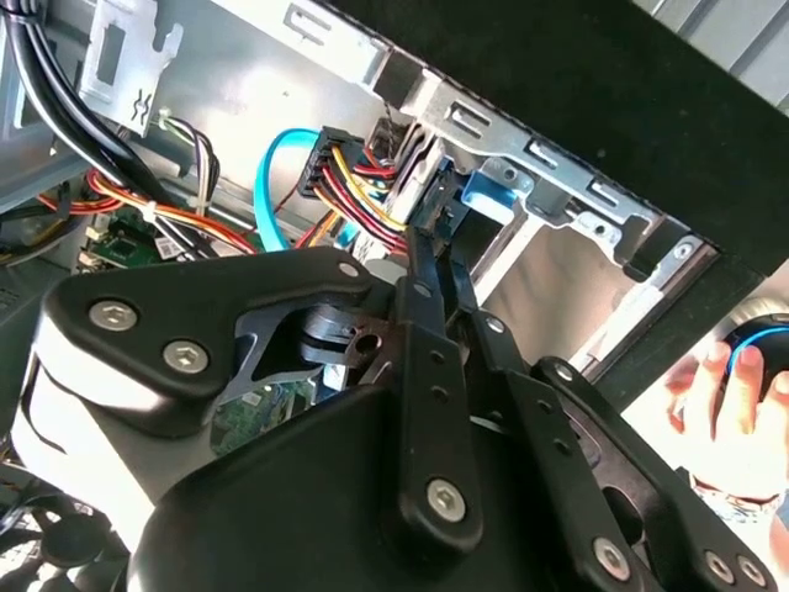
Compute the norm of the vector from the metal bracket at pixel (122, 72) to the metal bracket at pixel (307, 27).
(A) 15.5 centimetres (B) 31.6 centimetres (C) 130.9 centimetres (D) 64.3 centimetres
A
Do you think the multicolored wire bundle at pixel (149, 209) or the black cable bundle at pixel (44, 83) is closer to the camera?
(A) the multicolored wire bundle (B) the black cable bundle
B
